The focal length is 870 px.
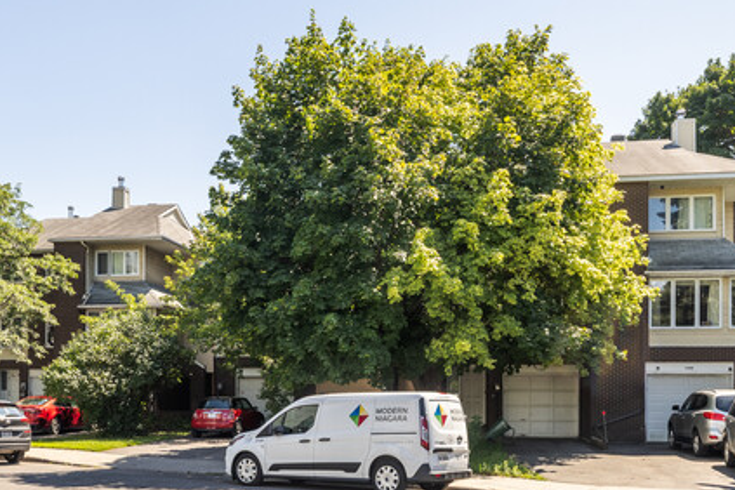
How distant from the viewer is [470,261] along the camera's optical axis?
20.1m

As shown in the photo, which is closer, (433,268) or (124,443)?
(433,268)

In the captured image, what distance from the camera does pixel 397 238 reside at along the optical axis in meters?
21.0

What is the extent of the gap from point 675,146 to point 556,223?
56.9 feet

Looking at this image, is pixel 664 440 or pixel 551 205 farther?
pixel 664 440

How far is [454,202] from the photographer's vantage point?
21.2 m

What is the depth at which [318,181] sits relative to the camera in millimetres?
20255

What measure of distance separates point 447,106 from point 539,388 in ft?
42.5

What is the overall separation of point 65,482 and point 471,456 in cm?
934

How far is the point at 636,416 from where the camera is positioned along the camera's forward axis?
29.4 metres

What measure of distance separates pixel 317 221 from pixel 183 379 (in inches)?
710

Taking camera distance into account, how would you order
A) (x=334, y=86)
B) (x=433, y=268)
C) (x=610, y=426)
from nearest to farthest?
(x=433, y=268) < (x=334, y=86) < (x=610, y=426)

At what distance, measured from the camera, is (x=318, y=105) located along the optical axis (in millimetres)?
21623

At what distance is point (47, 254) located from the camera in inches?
1532

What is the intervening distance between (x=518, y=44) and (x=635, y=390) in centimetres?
1242

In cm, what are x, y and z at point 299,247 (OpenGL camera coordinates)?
(-154, -6, -1971)

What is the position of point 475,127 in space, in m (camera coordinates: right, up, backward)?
(2.62, 2.87, -21.60)

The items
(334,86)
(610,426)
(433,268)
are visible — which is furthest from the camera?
(610,426)

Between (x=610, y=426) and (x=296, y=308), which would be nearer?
(x=296, y=308)

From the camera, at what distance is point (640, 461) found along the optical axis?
23.3m

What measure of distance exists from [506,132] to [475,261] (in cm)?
393

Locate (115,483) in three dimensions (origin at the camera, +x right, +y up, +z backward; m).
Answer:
(-5.21, -4.95, -17.73)

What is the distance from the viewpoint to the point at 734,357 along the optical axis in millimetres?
29468
